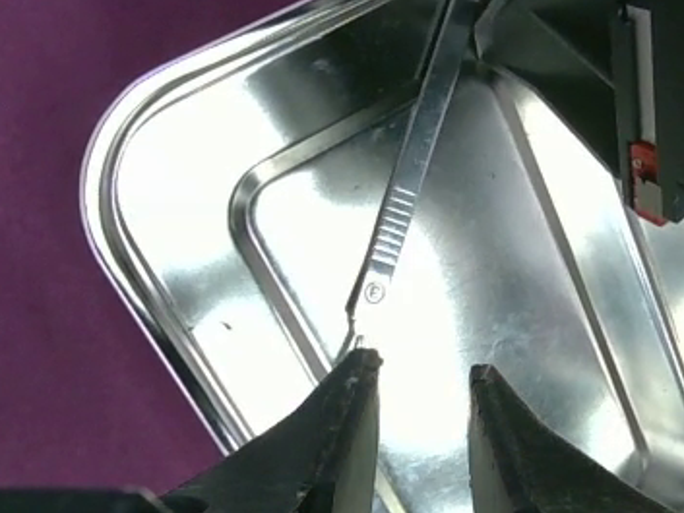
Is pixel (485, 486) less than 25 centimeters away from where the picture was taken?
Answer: Yes
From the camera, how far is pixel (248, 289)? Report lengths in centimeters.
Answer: 21.3
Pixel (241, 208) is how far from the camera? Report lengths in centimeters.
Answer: 20.9
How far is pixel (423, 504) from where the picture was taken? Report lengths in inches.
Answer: 9.5
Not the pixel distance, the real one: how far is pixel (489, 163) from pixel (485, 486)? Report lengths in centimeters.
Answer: 14.7
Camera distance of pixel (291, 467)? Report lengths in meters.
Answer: 0.089
